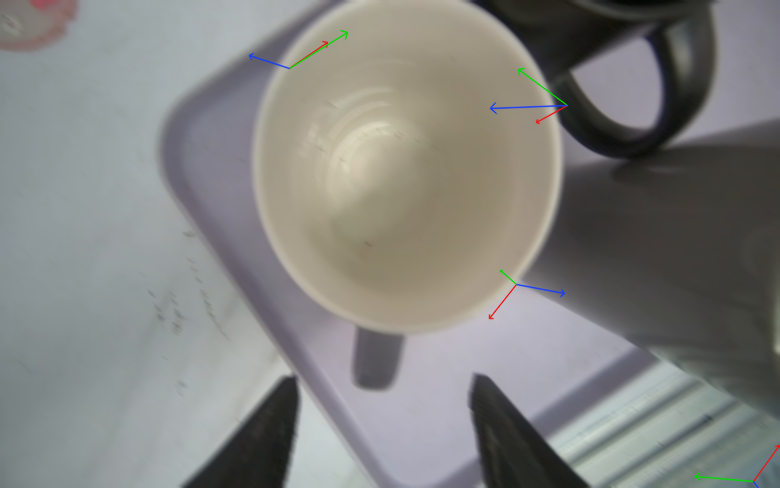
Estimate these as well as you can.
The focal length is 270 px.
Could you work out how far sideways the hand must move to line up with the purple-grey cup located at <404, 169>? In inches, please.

Roughly 0.4 in right.

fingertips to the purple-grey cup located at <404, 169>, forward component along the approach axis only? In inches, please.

The purple-grey cup located at <404, 169>: 3.5 in.

